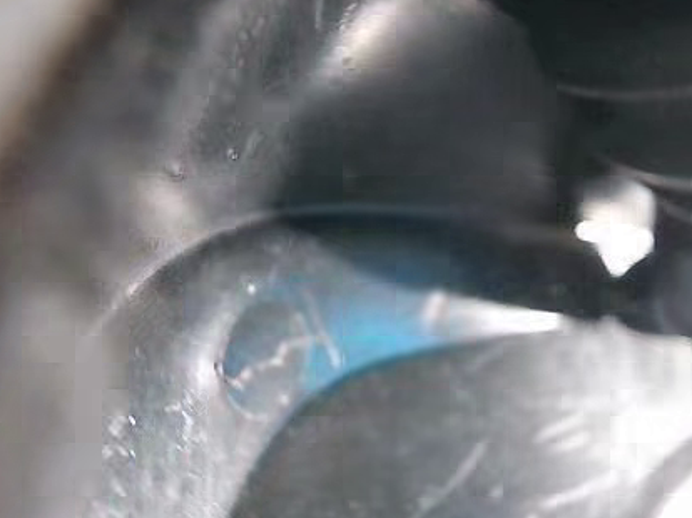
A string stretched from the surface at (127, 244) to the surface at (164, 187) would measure 1.0 cm.
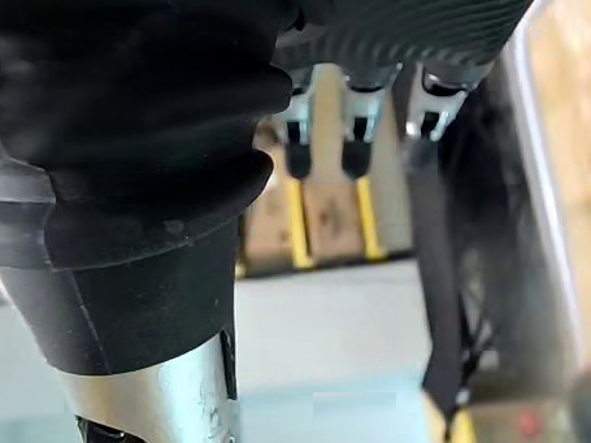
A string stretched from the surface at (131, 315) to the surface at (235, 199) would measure 2.7 cm.
